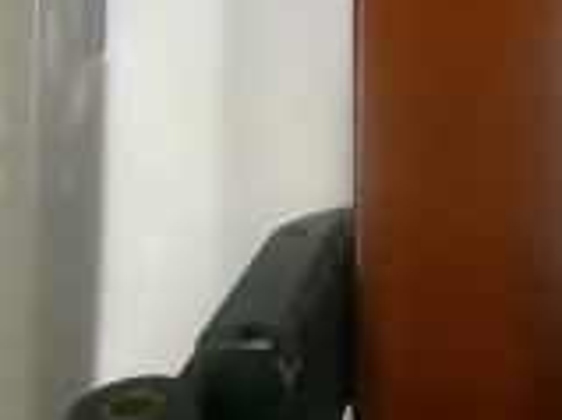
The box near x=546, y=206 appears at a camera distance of 0.078m.
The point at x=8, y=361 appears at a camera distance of 0.137m.
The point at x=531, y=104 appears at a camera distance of 0.079m.
